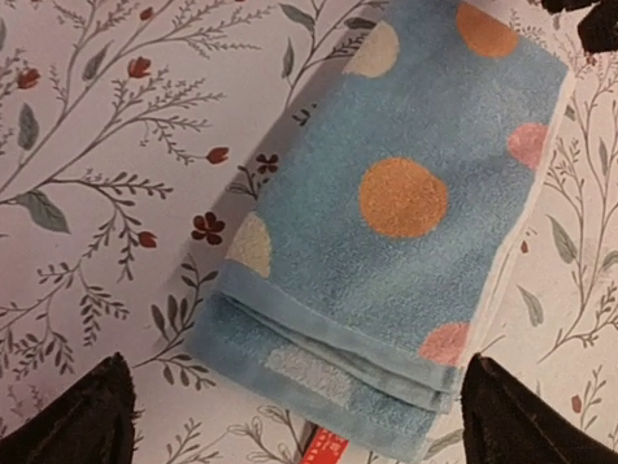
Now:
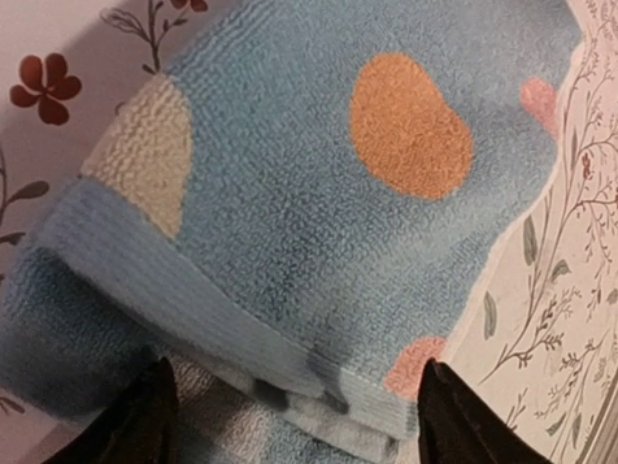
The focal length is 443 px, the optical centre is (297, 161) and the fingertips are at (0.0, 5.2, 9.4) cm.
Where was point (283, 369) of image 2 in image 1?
[342, 343]
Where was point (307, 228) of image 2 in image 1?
[338, 265]
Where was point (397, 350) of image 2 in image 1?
[425, 331]
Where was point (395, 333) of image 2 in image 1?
[420, 320]
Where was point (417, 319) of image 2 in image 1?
[438, 311]
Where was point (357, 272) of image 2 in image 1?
[376, 284]
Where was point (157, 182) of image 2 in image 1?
[256, 256]
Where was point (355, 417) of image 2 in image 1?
[402, 373]
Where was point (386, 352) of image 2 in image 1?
[415, 332]
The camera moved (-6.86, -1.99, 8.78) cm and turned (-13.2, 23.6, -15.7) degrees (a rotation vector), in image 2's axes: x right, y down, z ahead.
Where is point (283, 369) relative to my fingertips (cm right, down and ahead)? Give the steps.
Same point in image 1: (342, 343)
Lens distortion: large, but it has little effect on this depth
With the camera's turn undone = (342, 343) rotated by (13.2, -23.6, 15.7) degrees = (121, 220)
Disparity in x = 121 − 283 = -162 px
Pixels from centre = 121 − 297 = -176 px
Depth = (focal length × move right − pixels from centre × move ahead) ÷ disparity = (443 × (-6.86) − (-176) × 8.78) ÷ (-162) = (-3038.98 − (-1545.28)) ÷ (-162) = -1493.7 ÷ (-162) = 9.2 cm
Right of the camera ≈ -0.3 cm
Down from the camera ≈ 4.7 cm
From the fingertips = (right, down, depth) − fingertips = (-0.3, 4.7, 9.2) − (0.0, 5.2, 9.4) = (-0.3, -0.5, -0.2) cm
Between the fingers? yes
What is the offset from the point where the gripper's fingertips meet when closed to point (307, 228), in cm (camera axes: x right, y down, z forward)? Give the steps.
Same point in image 1: (338, 265)
Lens distortion: small
With the camera's turn undone = (338, 265) rotated by (13.2, -23.6, 15.7) degrees = (136, 145)
Disparity in x = 136 − 307 = -171 px
Pixels from centre = 136 − 297 = -161 px
Depth = (focal length × move right − pixels from centre × move ahead) ÷ disparity = (443 × (-6.86) − (-161) × 8.78) ÷ (-171) = (-3038.98 − (-1413.58)) ÷ (-171) = -1625.4 ÷ (-171) = 9.5 cm
Right of the camera = (x − centre x) × depth ÷ focal length = (307 − 297) × 9.5 ÷ 443 = 0.2 cm
Down from the camera = (y − centre y) × depth ÷ focal length = (228 − 161) × 9.5 ÷ 443 = 1.4 cm
From the fingertips = (right, down, depth) − fingertips = (0.2, 1.4, 9.5) − (0.0, 5.2, 9.4) = (0.2, -3.8, 0.1) cm
Between the fingers? no
